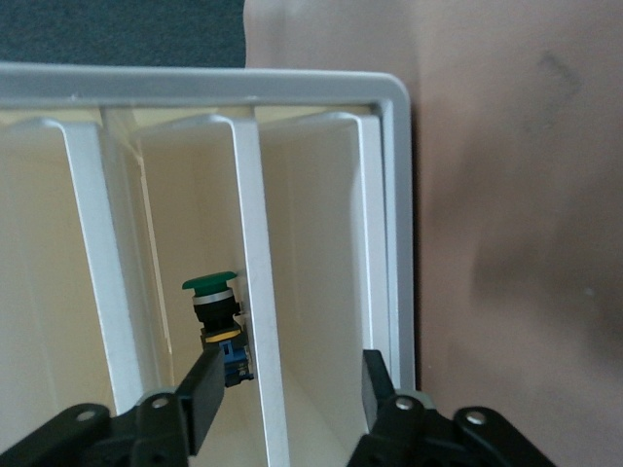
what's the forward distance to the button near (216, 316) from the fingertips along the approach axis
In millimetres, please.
Still 96 mm.
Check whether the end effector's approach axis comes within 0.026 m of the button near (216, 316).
nope
